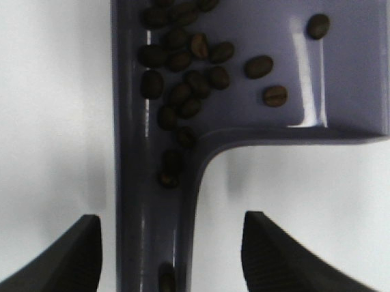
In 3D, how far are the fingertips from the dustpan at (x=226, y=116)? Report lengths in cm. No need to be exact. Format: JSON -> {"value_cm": 6}
